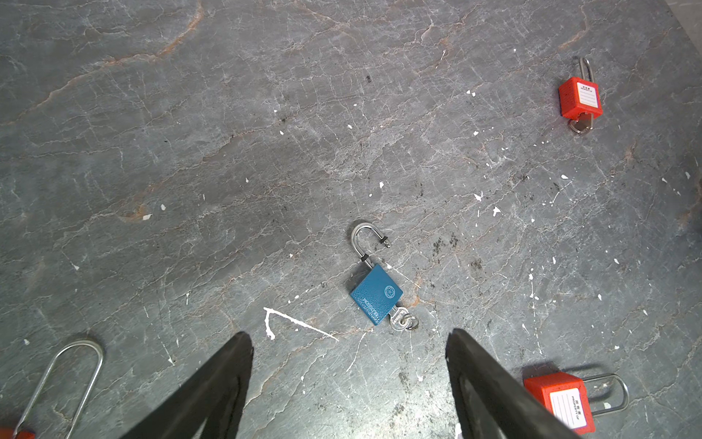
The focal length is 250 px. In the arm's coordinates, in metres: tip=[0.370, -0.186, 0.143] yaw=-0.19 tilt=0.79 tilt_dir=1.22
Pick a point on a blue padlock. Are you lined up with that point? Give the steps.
Blue padlock: pixel (376, 295)
Going straight down, the gripper lands at: (324, 317)
Offset right in the image ~ 0.044 m
Offset up in the image ~ 0.018 m
Image right, in the arm's axes = (cos(yaw), sin(yaw)) = (cos(-0.19), sin(-0.19)) = (0.982, -0.189)
Image up, in the arm's axes = (-sin(yaw), cos(yaw)) = (0.189, 0.982)
Move = offset right * image right + offset up * image up = 0.044 * (0.982, -0.189) + 0.018 * (0.189, 0.982) = (0.047, 0.009) m
Target = tip + move = (0.370, -0.186) + (0.047, 0.009) = (0.417, -0.177) m
Distance to move = sqrt(0.047**2 + 0.009**2) = 0.048 m
Lined up (within 0.02 m)? 0.048 >= 0.02, so no
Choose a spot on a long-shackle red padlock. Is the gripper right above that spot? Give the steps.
Long-shackle red padlock: pixel (581, 105)
Going straight down, the gripper lands at: (324, 317)
Offset right in the image ~ 0.314 m
Offset up in the image ~ 0.226 m
Image right, in the arm's axes = (cos(yaw), sin(yaw)) = (cos(-0.19), sin(-0.19)) = (0.982, -0.189)
Image up, in the arm's axes = (-sin(yaw), cos(yaw)) = (0.189, 0.982)
Move = offset right * image right + offset up * image up = 0.314 * (0.982, -0.189) + 0.226 * (0.189, 0.982) = (0.351, 0.163) m
Target = tip + move = (0.370, -0.186) + (0.351, 0.163) = (0.721, -0.023) m
Distance to move = sqrt(0.351**2 + 0.163**2) = 0.387 m
Lined up (within 0.02 m)? 0.387 >= 0.02, so no
